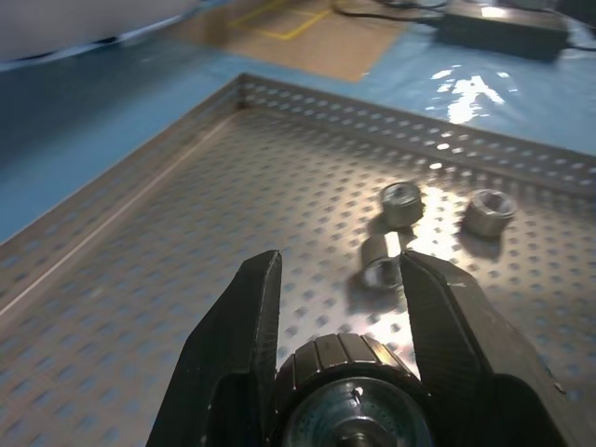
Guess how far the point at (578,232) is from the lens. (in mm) 308 millimetres
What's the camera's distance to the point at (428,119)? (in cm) 37.6 centimetres
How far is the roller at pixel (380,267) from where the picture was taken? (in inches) 9.9 inches
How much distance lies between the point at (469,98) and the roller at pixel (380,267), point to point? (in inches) 14.2 inches
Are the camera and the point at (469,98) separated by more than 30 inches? no
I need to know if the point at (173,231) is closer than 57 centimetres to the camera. yes
